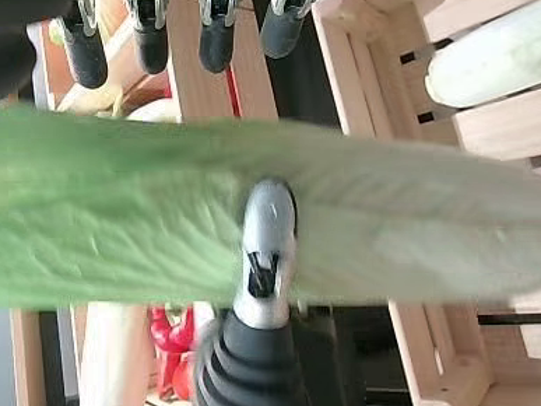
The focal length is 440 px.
Input: How far off is pixel [413, 290] from pixel [354, 237]? Measure in mm.
Output: 47 mm
Input: So how far away from us is pixel [155, 52] in this picture? Measure in mm.
Output: 151 mm
Input: Pixel [74, 140] or pixel [270, 317]: which one is farther away from the camera?
Output: pixel [270, 317]
Input: I'd like the distance from the camera to pixel [354, 237]. Measure in mm.
Output: 189 mm
Input: From this vantage point, how far off is pixel [457, 205]? Measure in mm.
Output: 209 mm
Input: I want to know how far pixel [74, 140] is from pixel [52, 146]. Measure in mm.
Output: 8 mm
